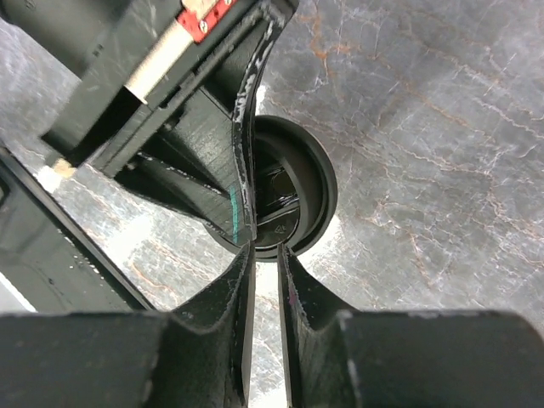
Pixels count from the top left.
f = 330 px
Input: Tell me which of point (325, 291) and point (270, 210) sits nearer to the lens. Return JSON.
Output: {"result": "point (325, 291)"}
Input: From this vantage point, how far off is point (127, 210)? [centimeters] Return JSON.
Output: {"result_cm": 33.9}
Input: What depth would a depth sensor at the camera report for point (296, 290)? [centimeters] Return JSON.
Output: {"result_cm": 9.1}
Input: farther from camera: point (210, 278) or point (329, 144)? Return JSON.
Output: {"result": "point (210, 278)"}
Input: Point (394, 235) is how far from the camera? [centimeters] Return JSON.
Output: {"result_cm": 27.6}
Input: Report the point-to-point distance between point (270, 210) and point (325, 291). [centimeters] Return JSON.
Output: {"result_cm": 9.3}
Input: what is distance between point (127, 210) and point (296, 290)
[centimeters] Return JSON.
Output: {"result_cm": 29.2}
